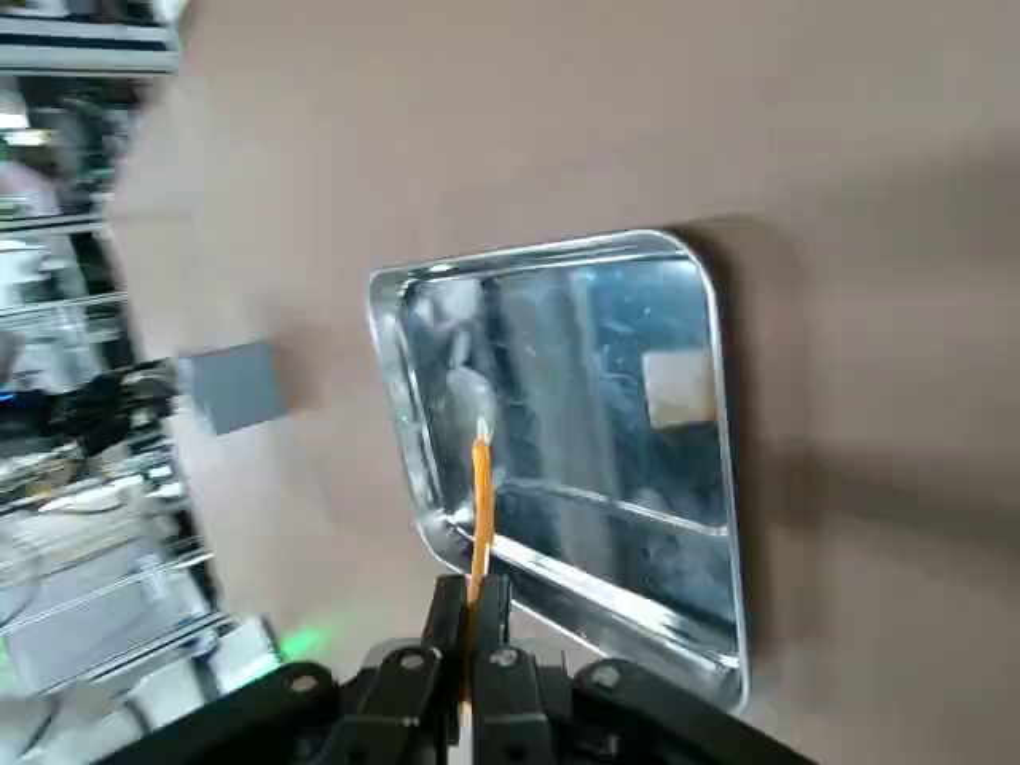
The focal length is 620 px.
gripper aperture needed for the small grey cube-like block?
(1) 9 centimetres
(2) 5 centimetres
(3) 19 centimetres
1
